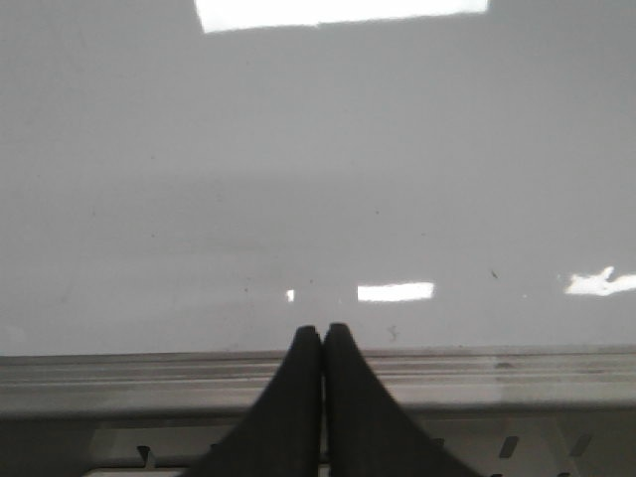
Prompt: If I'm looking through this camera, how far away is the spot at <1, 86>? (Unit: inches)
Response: 6.8 inches.

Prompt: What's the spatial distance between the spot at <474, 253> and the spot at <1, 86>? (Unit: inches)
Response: 7.0 inches.

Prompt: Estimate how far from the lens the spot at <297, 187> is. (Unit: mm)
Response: 172 millimeters.

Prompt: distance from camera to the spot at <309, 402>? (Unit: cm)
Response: 7.9 centimeters.

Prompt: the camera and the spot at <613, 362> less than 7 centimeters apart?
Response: Nope.

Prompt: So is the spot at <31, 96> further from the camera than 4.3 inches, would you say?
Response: Yep.

